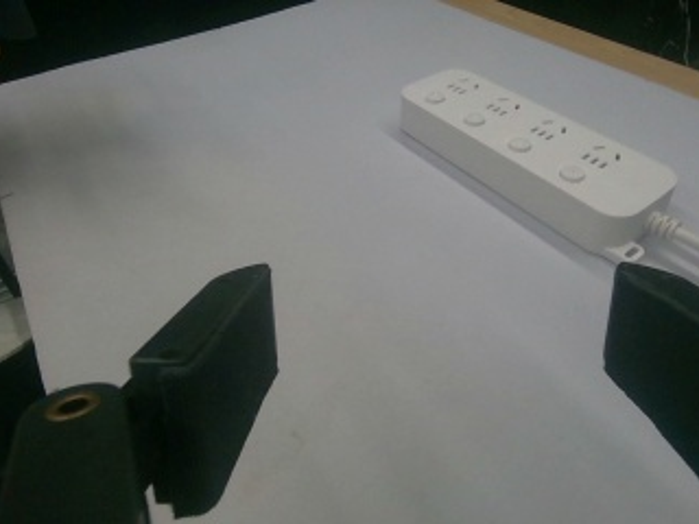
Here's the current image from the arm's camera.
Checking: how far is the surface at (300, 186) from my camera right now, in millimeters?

341 millimeters

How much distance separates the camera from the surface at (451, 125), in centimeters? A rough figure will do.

33 centimeters

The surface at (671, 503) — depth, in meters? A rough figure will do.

0.18 meters

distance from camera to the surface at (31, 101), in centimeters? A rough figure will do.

46 centimeters

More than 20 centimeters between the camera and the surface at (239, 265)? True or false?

True

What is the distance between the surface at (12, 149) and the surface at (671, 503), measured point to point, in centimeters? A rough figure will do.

50 centimeters

